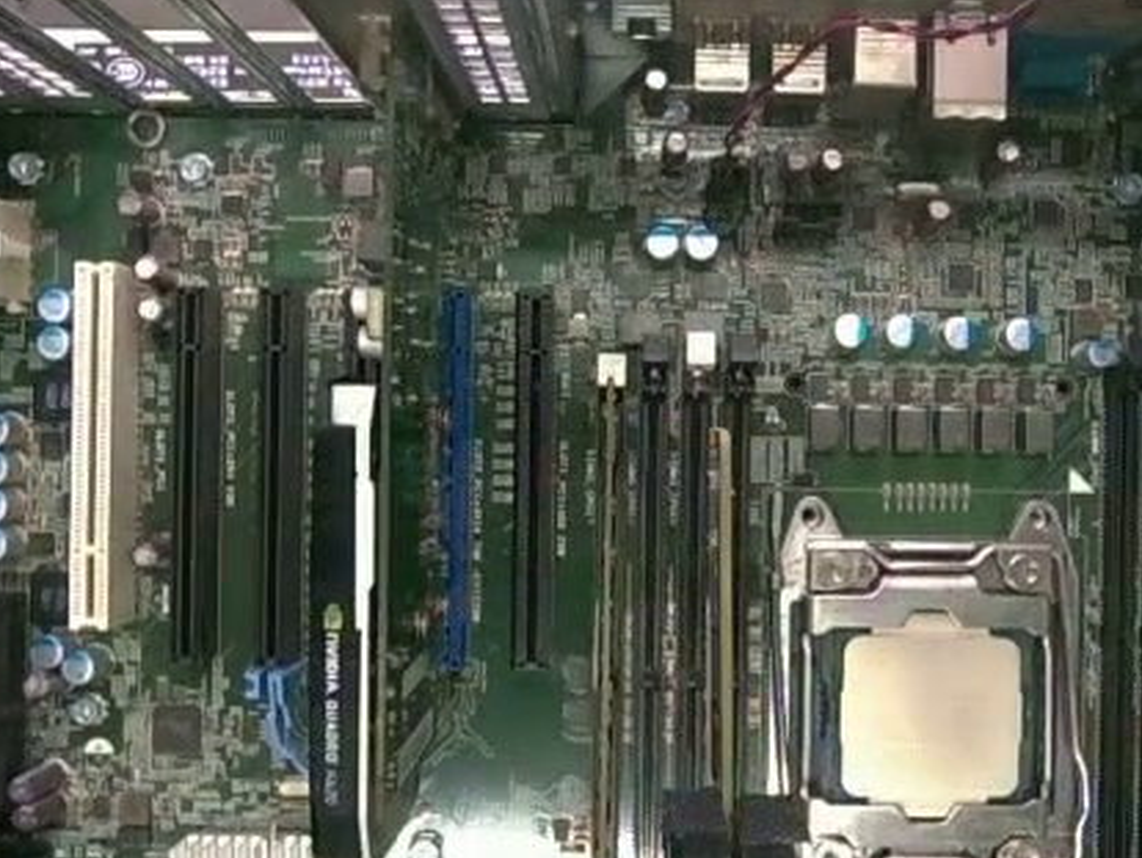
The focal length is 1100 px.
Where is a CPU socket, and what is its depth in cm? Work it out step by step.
Position in the image: (933, 762)
Endpoints: (785, 702), (1074, 706)
Apparent span = √((1074 − 785)² + (706 − 702)²) = 289 px
Real span ≈ 7.1 cm
Distance = focal length × real span / apparent span = 1100 × 7.1 / 289 = 27.0 cm
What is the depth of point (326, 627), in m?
0.198
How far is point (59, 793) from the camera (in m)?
0.264
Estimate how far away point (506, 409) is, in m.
0.268
